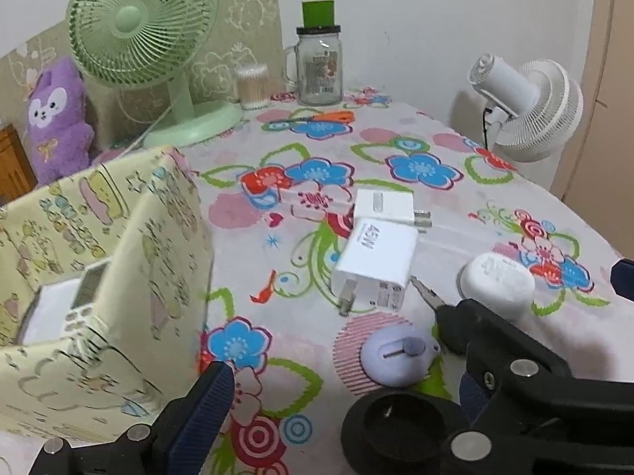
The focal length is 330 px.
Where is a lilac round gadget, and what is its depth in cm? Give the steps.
Pixel: (396, 356)
Edges: (367, 338), (427, 372)
Size in pixels = √((427 - 367)² + (372 - 338)²) = 69 px
Actual size ≈ 3.9 cm
Distance = focal length × actual size / size in pixels = 330 × 3.9 / 69 = 18.7 cm
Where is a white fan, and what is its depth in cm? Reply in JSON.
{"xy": [536, 99], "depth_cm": 58.7}
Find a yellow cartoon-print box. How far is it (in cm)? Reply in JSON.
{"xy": [71, 239], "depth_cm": 19.0}
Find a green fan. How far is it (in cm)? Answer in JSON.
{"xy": [133, 44], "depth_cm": 25.9}
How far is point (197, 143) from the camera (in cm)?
41.6
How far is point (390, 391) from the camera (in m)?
0.154
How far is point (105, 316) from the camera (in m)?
0.088
